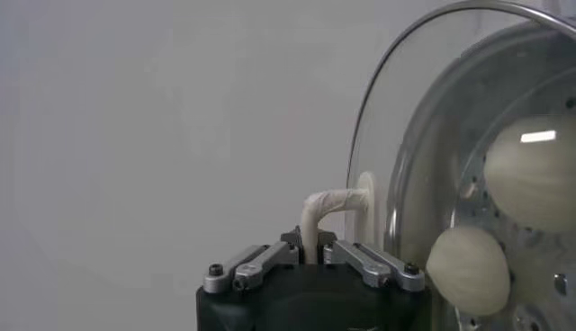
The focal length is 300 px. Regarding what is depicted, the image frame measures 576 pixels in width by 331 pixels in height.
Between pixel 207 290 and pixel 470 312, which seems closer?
pixel 207 290

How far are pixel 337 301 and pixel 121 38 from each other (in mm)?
504

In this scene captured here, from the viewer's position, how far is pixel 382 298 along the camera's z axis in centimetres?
13.6

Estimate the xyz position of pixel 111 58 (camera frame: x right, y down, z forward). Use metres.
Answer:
(-0.277, -0.169, 0.456)

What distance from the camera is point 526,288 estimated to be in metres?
0.215

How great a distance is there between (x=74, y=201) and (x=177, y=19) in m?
0.324

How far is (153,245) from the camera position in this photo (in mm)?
465

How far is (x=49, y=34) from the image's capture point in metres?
0.449

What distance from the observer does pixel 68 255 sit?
44.1cm

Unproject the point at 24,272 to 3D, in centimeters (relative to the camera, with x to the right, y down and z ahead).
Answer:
(-39.1, 15.7, 43.3)

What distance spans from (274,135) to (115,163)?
25.0 cm

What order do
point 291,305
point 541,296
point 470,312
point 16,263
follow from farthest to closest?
point 16,263 > point 470,312 > point 541,296 > point 291,305

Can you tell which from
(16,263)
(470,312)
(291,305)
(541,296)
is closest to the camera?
(291,305)

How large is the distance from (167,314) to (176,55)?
0.410 metres

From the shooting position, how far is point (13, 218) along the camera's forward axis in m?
0.434

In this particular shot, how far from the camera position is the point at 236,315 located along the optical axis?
0.422 ft

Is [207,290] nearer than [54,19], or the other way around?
[207,290]

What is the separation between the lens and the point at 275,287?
0.148 meters

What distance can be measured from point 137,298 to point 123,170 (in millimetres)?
200

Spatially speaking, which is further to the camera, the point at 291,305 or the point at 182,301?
the point at 182,301

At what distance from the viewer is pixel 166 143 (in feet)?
1.551

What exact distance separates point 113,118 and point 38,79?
126mm

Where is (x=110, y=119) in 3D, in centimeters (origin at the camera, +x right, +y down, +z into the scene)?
(-27.7, -7.3, 45.3)
